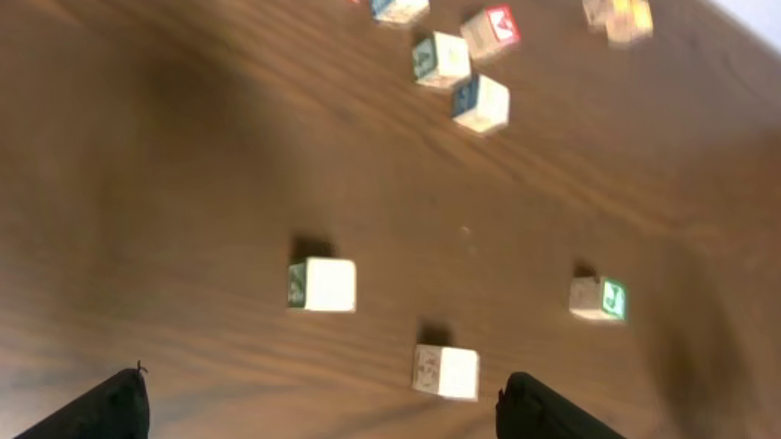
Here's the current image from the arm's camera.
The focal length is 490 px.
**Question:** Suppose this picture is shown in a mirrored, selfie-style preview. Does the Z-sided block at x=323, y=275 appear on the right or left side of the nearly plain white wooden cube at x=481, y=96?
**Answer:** right

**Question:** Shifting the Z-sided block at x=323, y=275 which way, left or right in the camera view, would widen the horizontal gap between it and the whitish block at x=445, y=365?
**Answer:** left

